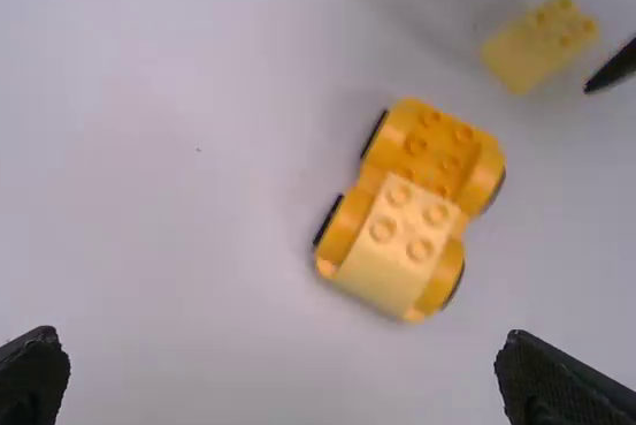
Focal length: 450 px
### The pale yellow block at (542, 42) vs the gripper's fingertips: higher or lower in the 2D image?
higher

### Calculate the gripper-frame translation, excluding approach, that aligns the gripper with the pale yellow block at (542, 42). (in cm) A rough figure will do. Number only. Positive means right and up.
[13, 4]

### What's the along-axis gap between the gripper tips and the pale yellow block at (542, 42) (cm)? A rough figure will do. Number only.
16

